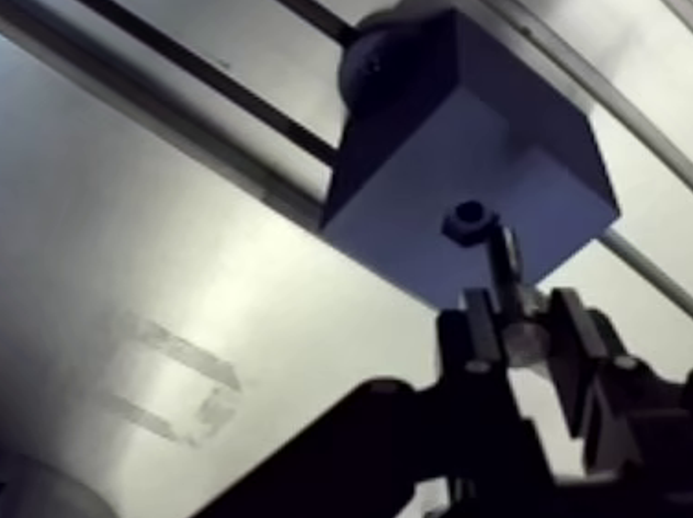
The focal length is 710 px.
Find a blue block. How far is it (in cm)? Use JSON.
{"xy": [447, 116], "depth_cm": 21.2}
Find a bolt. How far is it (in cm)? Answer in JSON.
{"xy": [506, 272], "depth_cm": 18.8}
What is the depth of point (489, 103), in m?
0.212
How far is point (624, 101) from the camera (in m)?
0.286
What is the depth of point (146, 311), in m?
0.358
